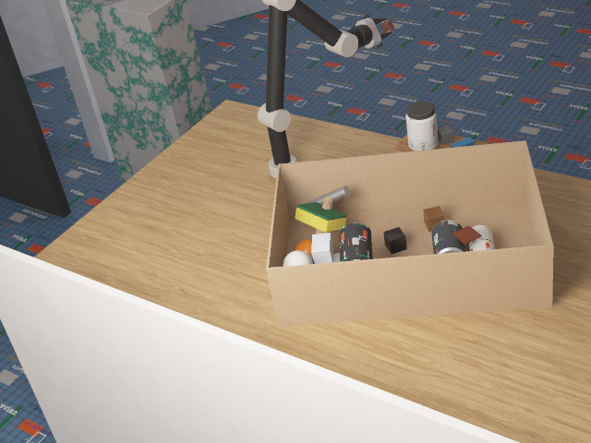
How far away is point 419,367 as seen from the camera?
1.976 metres

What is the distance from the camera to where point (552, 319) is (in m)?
2.029

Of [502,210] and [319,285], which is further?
[502,210]

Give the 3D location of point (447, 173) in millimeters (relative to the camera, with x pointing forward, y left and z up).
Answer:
(2336, -372, 119)

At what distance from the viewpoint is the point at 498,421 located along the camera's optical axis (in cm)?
183.6

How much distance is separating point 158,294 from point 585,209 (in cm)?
105.2

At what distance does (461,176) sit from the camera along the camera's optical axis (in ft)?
7.679

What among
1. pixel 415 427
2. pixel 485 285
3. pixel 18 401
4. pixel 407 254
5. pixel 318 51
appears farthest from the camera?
pixel 318 51

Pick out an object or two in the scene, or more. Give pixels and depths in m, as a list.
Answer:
- jar [421, 125]: 2.367 m
- tile [466, 234]: 2.171 m

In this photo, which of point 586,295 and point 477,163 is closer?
point 586,295

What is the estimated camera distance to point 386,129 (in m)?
4.232

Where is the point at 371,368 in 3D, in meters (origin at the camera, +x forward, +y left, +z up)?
(1.994, -0.159, -0.308)

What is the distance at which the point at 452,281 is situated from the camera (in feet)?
6.660

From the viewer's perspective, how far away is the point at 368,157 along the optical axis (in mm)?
2319

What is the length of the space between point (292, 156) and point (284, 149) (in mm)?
62

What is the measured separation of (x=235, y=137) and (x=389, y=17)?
254.5cm

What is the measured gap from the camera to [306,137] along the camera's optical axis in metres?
2.748

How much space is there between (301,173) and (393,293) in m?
0.452
